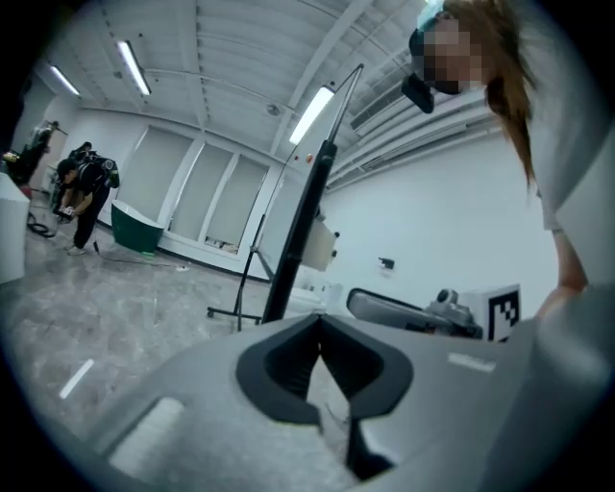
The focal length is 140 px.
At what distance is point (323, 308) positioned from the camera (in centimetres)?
155.2

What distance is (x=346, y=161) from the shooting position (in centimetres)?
208.7

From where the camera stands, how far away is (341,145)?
217.8 cm

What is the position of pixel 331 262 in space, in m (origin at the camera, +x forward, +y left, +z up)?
(2.428, -0.299, -0.312)

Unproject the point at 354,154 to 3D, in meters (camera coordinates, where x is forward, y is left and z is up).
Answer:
(1.889, -0.596, 1.325)

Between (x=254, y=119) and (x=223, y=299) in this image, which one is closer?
(x=223, y=299)

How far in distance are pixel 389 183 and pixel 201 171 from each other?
3.501 m

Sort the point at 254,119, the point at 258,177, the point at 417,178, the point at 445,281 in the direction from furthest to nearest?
1. the point at 258,177
2. the point at 254,119
3. the point at 417,178
4. the point at 445,281

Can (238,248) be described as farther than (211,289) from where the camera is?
Yes

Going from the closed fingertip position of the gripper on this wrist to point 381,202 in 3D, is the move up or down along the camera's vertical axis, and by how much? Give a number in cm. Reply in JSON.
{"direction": "up", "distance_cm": 64.0}

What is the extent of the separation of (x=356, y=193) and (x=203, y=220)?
297.6cm

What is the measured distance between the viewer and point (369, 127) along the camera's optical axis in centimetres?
146.4

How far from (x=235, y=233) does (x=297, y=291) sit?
1906 millimetres

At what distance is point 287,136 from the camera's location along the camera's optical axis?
7.535 ft

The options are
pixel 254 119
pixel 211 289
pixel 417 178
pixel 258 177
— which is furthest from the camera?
pixel 258 177

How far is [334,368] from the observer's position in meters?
0.079

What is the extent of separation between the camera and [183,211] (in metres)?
2.282

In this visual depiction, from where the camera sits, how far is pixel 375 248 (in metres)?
1.732

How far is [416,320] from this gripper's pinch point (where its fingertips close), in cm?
7.9

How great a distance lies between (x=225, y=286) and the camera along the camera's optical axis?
1.952 m

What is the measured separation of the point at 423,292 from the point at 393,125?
183.5cm

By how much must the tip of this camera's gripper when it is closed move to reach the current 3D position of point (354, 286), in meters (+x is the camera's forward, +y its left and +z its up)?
(1.711, -0.525, -0.503)

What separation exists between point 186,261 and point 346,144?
11.716 feet

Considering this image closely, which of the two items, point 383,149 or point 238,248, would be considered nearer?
point 383,149

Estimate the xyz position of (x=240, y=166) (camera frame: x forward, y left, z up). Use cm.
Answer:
(274.9, 158.2, 169.6)

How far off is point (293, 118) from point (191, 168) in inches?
89.19

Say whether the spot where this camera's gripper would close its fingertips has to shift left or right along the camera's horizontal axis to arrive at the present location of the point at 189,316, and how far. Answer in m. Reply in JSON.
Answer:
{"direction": "left", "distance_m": 1.097}
